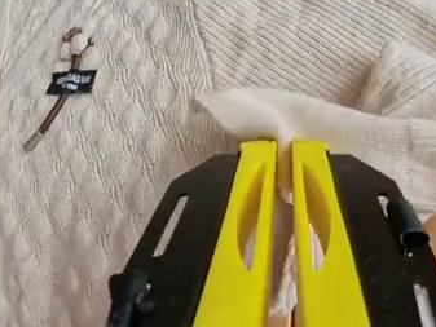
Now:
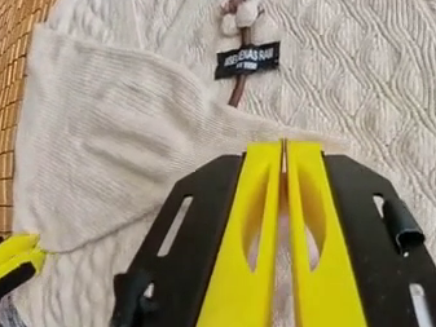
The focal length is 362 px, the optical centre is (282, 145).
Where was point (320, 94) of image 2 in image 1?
[114, 117]
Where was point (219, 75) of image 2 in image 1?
[49, 91]
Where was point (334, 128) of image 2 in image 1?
[118, 146]
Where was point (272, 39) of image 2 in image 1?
[92, 67]
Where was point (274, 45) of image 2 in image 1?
[92, 73]
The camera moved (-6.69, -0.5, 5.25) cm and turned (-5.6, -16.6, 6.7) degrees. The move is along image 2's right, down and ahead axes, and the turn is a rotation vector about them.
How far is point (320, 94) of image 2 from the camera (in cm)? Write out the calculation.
Same point in image 1: (114, 117)
Lens distortion: too large to triangulate
Depth by eye ≈ 19.5 cm
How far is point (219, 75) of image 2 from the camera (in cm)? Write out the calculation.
Same point in image 1: (49, 91)
Lens distortion: too large to triangulate
Depth by eye ≈ 23.1 cm
